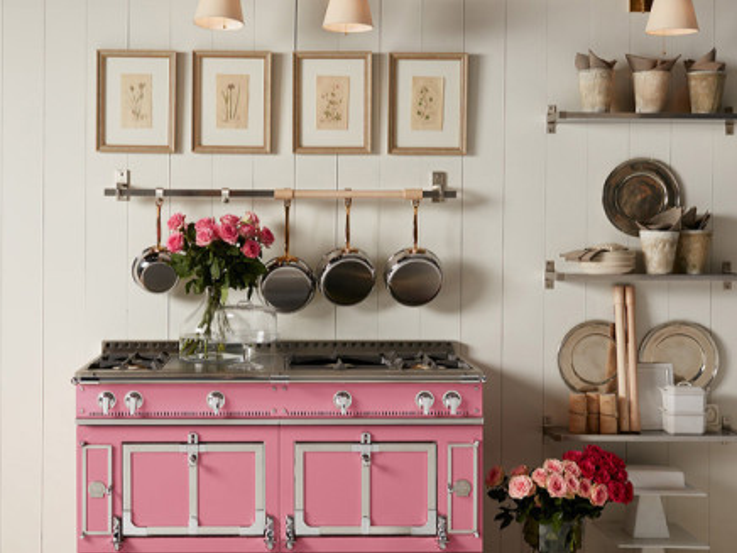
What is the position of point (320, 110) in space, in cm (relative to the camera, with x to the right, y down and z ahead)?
(-20, -68, 426)

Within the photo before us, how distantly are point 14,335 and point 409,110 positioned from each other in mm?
1861

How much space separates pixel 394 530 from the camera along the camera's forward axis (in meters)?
3.69

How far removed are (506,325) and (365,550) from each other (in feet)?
3.79

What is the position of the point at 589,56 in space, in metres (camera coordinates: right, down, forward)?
(0.89, -0.89, 4.23)

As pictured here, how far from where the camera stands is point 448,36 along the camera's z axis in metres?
4.29

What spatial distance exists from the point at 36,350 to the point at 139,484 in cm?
92

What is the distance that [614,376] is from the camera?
14.2 ft

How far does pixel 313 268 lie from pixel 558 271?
39.9 inches

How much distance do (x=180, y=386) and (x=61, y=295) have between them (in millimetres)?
881

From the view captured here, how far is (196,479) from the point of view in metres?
3.66

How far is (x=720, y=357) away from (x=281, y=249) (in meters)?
1.88

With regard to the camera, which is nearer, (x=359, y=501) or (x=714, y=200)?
(x=359, y=501)

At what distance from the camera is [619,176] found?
14.2ft

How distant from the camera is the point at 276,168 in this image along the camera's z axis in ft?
14.0

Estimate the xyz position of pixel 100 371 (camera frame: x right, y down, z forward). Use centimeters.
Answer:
(-96, 34, 371)

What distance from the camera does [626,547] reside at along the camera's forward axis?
4.01 metres

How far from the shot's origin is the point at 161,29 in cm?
424

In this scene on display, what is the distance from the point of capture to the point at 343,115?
4264 mm
